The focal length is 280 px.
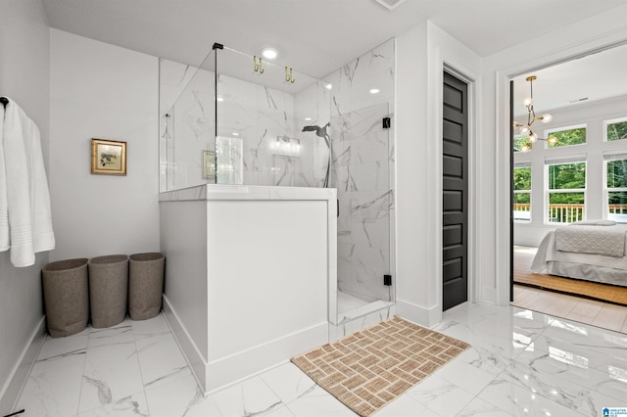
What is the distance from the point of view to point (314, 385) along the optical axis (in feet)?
4.98

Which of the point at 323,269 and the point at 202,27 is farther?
the point at 202,27

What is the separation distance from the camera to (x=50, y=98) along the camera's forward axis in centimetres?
229

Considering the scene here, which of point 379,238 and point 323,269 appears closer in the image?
point 323,269

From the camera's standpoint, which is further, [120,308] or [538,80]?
[538,80]

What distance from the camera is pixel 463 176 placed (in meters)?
2.72

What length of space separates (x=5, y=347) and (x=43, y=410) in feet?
1.13

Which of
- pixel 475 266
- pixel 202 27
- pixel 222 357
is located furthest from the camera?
pixel 475 266

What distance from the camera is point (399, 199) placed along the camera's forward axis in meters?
2.48

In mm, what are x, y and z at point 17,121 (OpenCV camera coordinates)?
(-1310, -383, 1250)

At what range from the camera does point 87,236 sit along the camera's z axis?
2.43 m

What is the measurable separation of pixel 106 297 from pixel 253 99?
6.20 ft

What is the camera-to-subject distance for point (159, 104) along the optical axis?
279 cm

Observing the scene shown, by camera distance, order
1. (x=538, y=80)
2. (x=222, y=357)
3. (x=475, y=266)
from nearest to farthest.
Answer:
(x=222, y=357)
(x=475, y=266)
(x=538, y=80)

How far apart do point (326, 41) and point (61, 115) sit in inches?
92.2

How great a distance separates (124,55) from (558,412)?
3.94m

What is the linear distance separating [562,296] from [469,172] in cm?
162

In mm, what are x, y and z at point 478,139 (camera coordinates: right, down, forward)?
(1604, -671, 2748)

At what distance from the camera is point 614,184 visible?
488 cm

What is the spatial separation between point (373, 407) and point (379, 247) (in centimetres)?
146

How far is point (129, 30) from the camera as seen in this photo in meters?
2.35

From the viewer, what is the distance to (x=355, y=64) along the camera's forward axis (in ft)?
9.46

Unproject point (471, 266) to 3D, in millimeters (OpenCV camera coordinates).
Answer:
(1554, 573, 2777)
